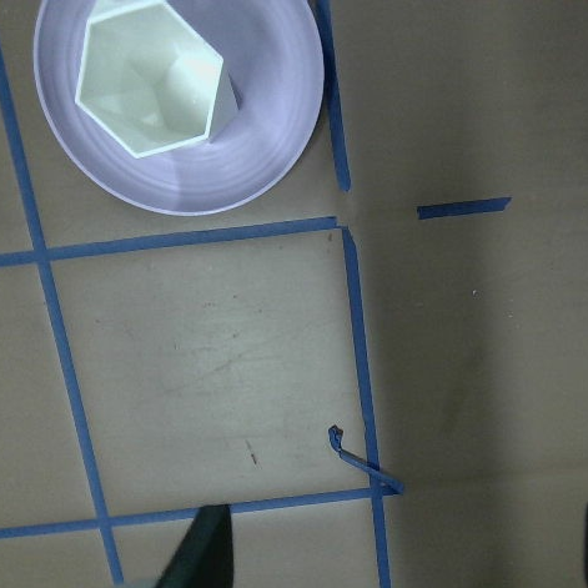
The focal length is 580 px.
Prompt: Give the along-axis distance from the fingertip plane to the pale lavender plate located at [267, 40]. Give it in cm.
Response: 27.7

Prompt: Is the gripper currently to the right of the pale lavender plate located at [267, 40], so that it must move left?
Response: Yes.

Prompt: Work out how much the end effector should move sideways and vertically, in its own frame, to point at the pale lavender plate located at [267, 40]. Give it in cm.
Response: left by 8.4, then up by 21.7

